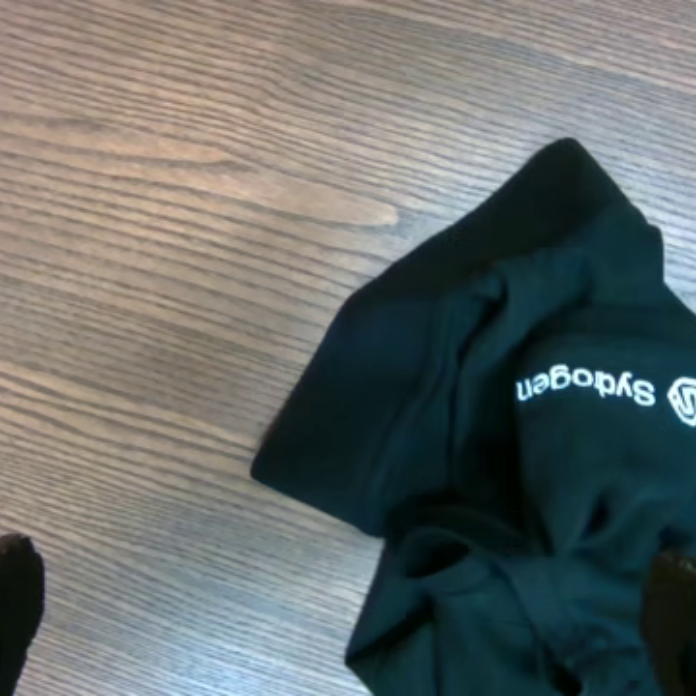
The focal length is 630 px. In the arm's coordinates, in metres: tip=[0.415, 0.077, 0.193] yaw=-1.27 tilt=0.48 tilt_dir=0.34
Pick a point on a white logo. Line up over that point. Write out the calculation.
White logo: pixel (689, 389)
Spot straight below the gripper: (351, 432)
Gap right in the image ≈ 0.133 m
Gap up in the image ≈ 0.023 m
Image right, in the arm's axes = (cos(yaw), sin(yaw)) = (cos(-1.27), sin(-1.27)) = (0.296, -0.955)
Image up, in the arm's axes = (-sin(yaw), cos(yaw)) = (0.955, 0.296)
Move = gap right * image right + gap up * image up = 0.133 * (0.296, -0.955) + 0.023 * (0.955, 0.296) = (0.061, -0.120) m
Goal = tip + move = (0.415, 0.077) + (0.061, -0.120) = (0.476, -0.043) m
Distance to move = sqrt(0.061^2 + (-0.120)^2) = 0.135 m
Lined up already (within 0.02 m)? 0.135 >= 0.02, so no
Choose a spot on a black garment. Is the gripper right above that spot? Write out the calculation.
Black garment: pixel (526, 424)
Spot straight below the gripper: (351, 432)
Gap right in the image ≈ 0.068 m
Gap up in the image ≈ 0.008 m
Image right, in the arm's axes = (cos(yaw), sin(yaw)) = (cos(-1.27), sin(-1.27)) = (0.296, -0.955)
Image up, in the arm's axes = (-sin(yaw), cos(yaw)) = (0.955, 0.296)
Move = gap right * image right + gap up * image up = 0.068 * (0.296, -0.955) + 0.008 * (0.955, 0.296) = (0.028, -0.063) m
Goal = tip + move = (0.415, 0.077) + (0.028, -0.063) = (0.443, 0.014) m
Distance to move = sqrt(0.028^2 + (-0.063)^2) = 0.069 m
Lined up (within 0.02 m)? 0.069 >= 0.02, so no
